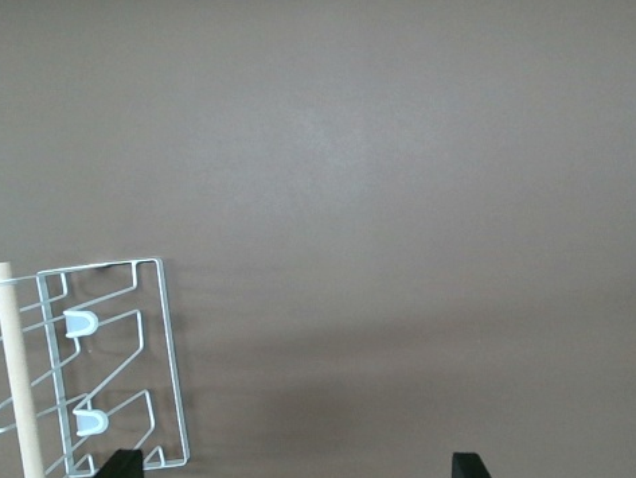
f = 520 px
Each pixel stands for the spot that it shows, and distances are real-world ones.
Q: How far is the spot at (440,228) to the spot at (511,239)?
A: 7.5 centimeters
Q: Could you estimate how far the spot at (511,239) is from the camera?
A: 53.5 centimeters
Q: Please report the distance between the lens and the spot at (113,416).
A: 55.8 centimeters
Q: Has the spot at (42,210) got more than 100 centimeters of space between it and the camera? (yes/no)
A: no
Q: Checking: how far is the spot at (84,27) from the spot at (113,416)?
A: 40.6 centimeters
